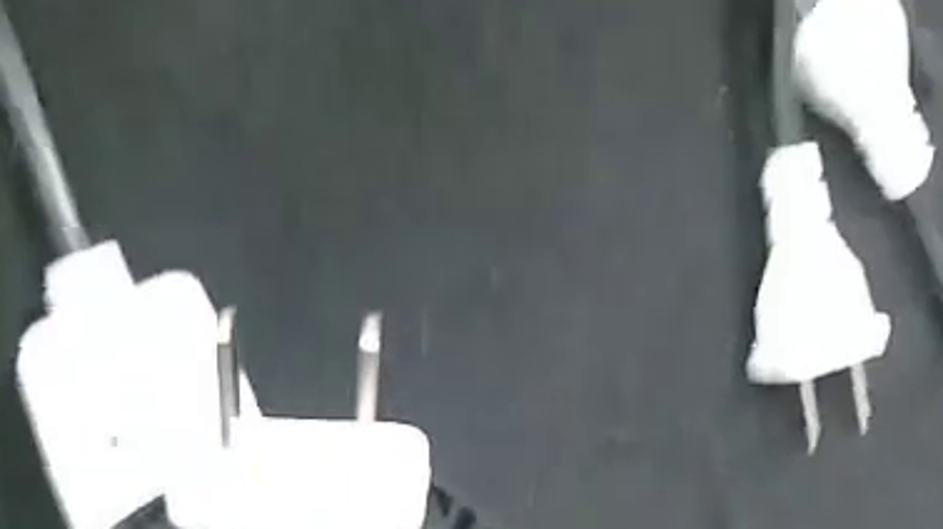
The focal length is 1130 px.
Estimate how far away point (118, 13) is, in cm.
17.5
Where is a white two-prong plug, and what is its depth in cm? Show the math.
Location: (854, 36)
Edges: (805, 95), (908, 77)
Span in pixels = √((908 - 805)² + (95 - 77)²) = 105 px
Actual span ≈ 2.0 cm
Distance = focal length × actual span / span in pixels = 1130 × 2.0 / 105 = 21.5 cm
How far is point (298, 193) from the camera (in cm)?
18.5
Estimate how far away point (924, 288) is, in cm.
23.1
